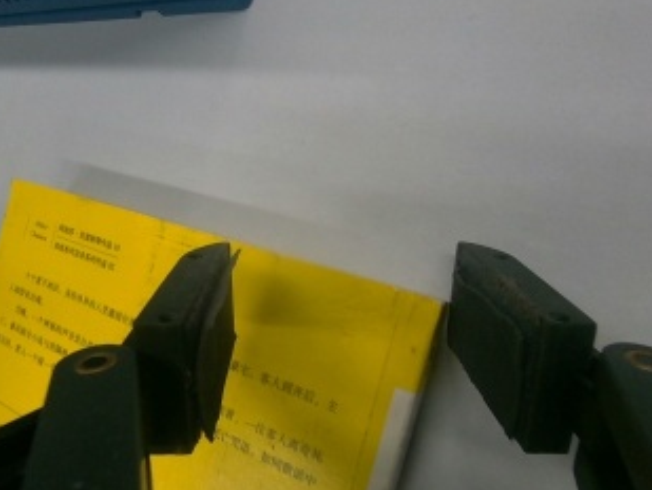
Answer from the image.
Range to the spot at pixel (338, 123)? No need to be exact. Answer: 0.13m
The spot at pixel (539, 315) or the spot at pixel (534, 15), which one's closer? Answer: the spot at pixel (539, 315)
Roughly how far is the spot at pixel (539, 315) from the spot at pixel (566, 210) in the actual scene? No need to be exact. Answer: 0.05m
